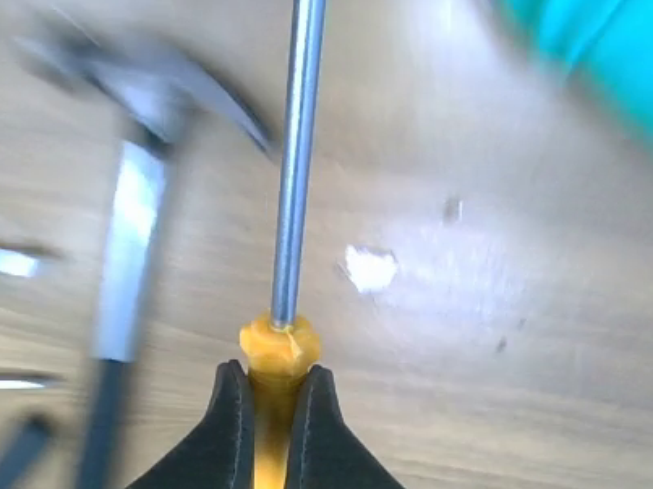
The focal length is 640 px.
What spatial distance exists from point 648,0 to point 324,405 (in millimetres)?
137

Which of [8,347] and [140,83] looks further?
[8,347]

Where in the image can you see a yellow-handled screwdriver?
(294,149)

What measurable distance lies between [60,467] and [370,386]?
0.491 feet

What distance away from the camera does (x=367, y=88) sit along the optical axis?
22.4 cm

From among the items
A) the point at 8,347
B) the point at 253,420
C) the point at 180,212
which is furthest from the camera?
the point at 8,347

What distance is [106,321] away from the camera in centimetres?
25.8

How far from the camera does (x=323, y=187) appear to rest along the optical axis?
0.774 feet

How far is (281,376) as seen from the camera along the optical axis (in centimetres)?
12.7

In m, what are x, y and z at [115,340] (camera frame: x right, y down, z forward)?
(-0.084, 0.038, 0.248)

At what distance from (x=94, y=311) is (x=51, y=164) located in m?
0.06

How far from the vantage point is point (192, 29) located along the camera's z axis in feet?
0.73

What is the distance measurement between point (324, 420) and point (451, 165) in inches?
5.68

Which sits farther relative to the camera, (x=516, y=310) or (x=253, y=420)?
(x=516, y=310)

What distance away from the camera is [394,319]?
25.1cm

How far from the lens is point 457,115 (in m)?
0.23

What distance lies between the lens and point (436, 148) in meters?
0.23

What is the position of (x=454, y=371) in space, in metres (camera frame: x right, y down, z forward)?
(0.052, 0.052, 0.257)
